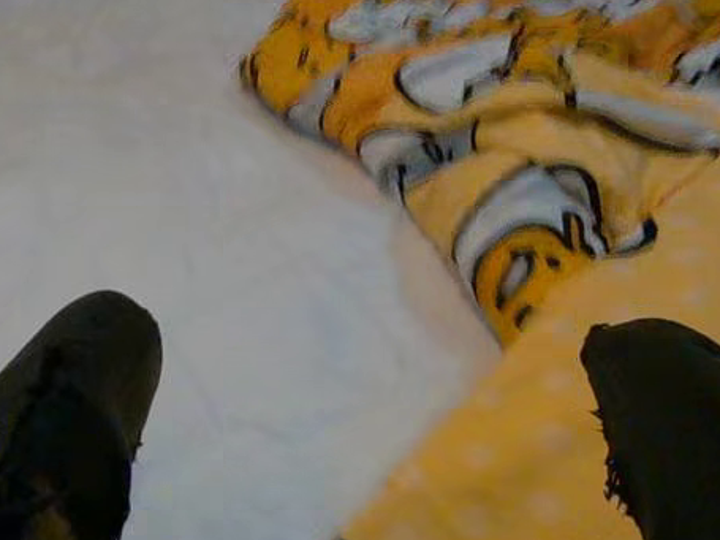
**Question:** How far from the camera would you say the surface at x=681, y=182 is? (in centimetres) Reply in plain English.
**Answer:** From where the picture was taken, the surface at x=681, y=182 is about 31.5 cm away.

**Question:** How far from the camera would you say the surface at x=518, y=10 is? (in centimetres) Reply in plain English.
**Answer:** From where the picture was taken, the surface at x=518, y=10 is about 76.0 cm away.

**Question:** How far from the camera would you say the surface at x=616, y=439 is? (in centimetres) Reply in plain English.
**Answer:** From where the picture was taken, the surface at x=616, y=439 is about 9.8 cm away.

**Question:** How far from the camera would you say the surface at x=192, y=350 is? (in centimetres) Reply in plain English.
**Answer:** From where the picture was taken, the surface at x=192, y=350 is about 33.7 cm away.

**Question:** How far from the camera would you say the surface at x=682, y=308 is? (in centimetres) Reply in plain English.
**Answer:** From where the picture was taken, the surface at x=682, y=308 is about 25.2 cm away.

